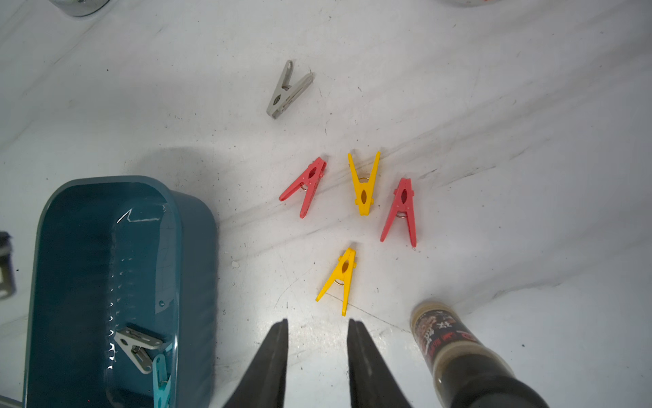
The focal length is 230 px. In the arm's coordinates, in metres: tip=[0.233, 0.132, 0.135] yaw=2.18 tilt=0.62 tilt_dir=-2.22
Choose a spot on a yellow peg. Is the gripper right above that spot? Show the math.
Yellow peg: at (340, 279)
Spot straight below the gripper: (346, 281)
Offset right in the image ≈ -0.005 m
Offset up in the image ≈ 0.001 m
Image right, in the arm's axes = (cos(yaw), sin(yaw)) = (cos(2.18), sin(2.18)) = (-0.572, 0.820)
Image up, in the arm's axes = (-sin(yaw), cos(yaw)) = (-0.820, -0.572)
Move = offset right · image right + offset up · image up = -0.005 · (-0.572, 0.820) + 0.001 · (-0.820, -0.572) = (0.002, -0.005) m
Target = tip + move = (0.233, 0.132) + (0.002, -0.005) = (0.235, 0.127) m
Distance to move = √(0.002² + (-0.005)²) = 0.005 m
Lined up (within 0.02 m)? 0.005 < 0.02, so yes
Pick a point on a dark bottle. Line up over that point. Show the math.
Dark bottle: at (455, 353)
Spot straight below the gripper: (346, 281)
Offset right in the image ≈ 0.066 m
Offset up in the image ≈ -0.021 m
Image right, in the arm's axes = (cos(yaw), sin(yaw)) = (cos(2.18), sin(2.18)) = (-0.572, 0.820)
Image up, in the arm's axes = (-sin(yaw), cos(yaw)) = (-0.820, -0.572)
Move = offset right · image right + offset up · image up = 0.066 · (-0.572, 0.820) + (-0.021) · (-0.820, -0.572) = (-0.021, 0.066) m
Target = tip + move = (0.233, 0.132) + (-0.021, 0.066) = (0.212, 0.198) m
Distance to move = √((-0.021)² + 0.066²) = 0.069 m
Lined up to begin with (within 0.02 m)? 0.069 ≥ 0.02, so no
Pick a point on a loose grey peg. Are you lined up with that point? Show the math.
Loose grey peg: at (287, 92)
Spot straight below the gripper: (346, 281)
Offset right in the image ≈ -0.060 m
Offset up in the image ≈ 0.174 m
Image right, in the arm's axes = (cos(yaw), sin(yaw)) = (cos(2.18), sin(2.18)) = (-0.572, 0.820)
Image up, in the arm's axes = (-sin(yaw), cos(yaw)) = (-0.820, -0.572)
Move = offset right · image right + offset up · image up = -0.060 · (-0.572, 0.820) + 0.174 · (-0.820, -0.572) = (-0.108, -0.149) m
Target = tip + move = (0.233, 0.132) + (-0.108, -0.149) = (0.125, -0.017) m
Distance to move = √((-0.108)² + (-0.149)²) = 0.184 m
Lined up (within 0.02 m)? 0.184 ≥ 0.02, so no
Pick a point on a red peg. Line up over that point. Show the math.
Red peg: at (306, 187)
Spot straight below the gripper: (346, 281)
Offset right in the image ≈ -0.040 m
Offset up in the image ≈ 0.082 m
Image right, in the arm's axes = (cos(yaw), sin(yaw)) = (cos(2.18), sin(2.18)) = (-0.572, 0.820)
Image up, in the arm's axes = (-sin(yaw), cos(yaw)) = (-0.820, -0.572)
Move = offset right · image right + offset up · image up = -0.040 · (-0.572, 0.820) + 0.082 · (-0.820, -0.572) = (-0.044, -0.080) m
Target = tip + move = (0.233, 0.132) + (-0.044, -0.080) = (0.189, 0.052) m
Distance to move = √((-0.044)² + (-0.080)²) = 0.091 m
Lined up to begin with (within 0.02 m)? 0.091 ≥ 0.02, so no
